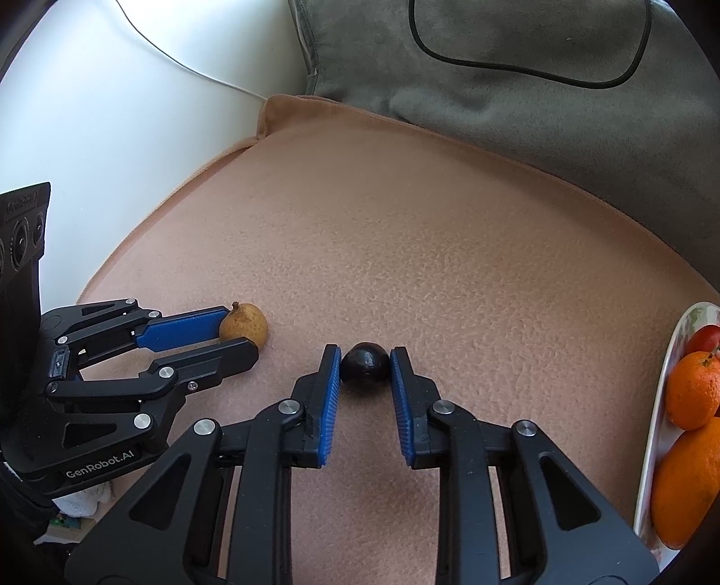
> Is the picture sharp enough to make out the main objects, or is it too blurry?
Sharp enough, main objects are clear
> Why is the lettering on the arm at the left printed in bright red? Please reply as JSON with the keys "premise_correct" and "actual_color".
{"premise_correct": false, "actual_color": "white"}
> the spot at pixel <183, 207> further from lens than the small dark round fruit near <364, 368>
yes
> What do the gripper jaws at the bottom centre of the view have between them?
They have a small, round, shiny dark object between their blue-lined tips.
> The spot at pixel <183, 207> and the brown fruit near <245, 322>: distance?
around 20.2 centimetres
> Check whether the distance from the camera to the spot at pixel <455, 206> is below 12 centimetres.
no
> closer one? the spot at pixel <317, 127> / the brown fruit near <245, 322>
the brown fruit near <245, 322>
